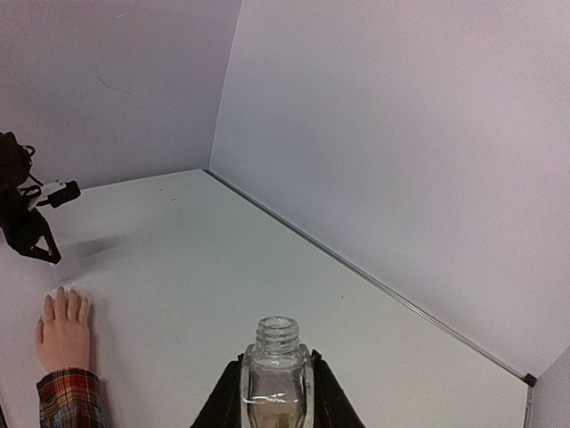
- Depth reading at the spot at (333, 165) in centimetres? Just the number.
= 72.4
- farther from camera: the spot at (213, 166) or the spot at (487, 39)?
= spot at (213, 166)
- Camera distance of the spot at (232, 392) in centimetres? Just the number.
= 7.4
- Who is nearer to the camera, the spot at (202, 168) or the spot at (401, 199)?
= spot at (401, 199)
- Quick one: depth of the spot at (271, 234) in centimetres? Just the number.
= 74.3
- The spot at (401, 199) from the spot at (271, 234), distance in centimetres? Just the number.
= 31.6
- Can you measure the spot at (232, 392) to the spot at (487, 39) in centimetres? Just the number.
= 66.0
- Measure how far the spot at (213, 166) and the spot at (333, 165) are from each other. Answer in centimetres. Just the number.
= 48.4
